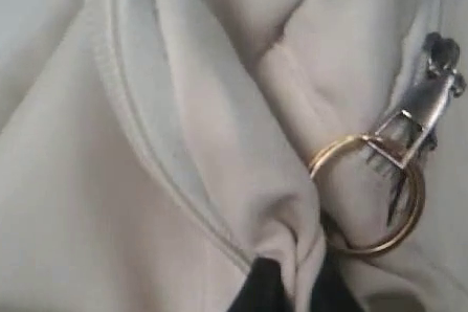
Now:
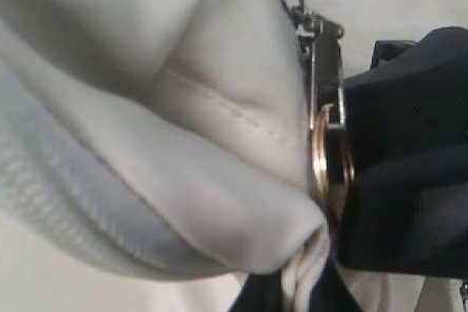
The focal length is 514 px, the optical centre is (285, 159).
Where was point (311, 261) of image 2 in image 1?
moved
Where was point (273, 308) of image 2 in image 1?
on the gripper
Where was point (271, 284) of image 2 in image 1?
on the gripper
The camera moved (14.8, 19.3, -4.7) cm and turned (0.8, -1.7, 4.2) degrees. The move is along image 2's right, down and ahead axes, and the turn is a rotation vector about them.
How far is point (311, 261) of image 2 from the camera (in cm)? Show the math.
Same point in image 1: it moved, so can't triangulate
Depth by eye ≈ 10.4 cm
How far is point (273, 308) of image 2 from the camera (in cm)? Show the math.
Same point in image 1: it moves with the camera, so can't triangulate
Depth by eye ≈ 9.2 cm
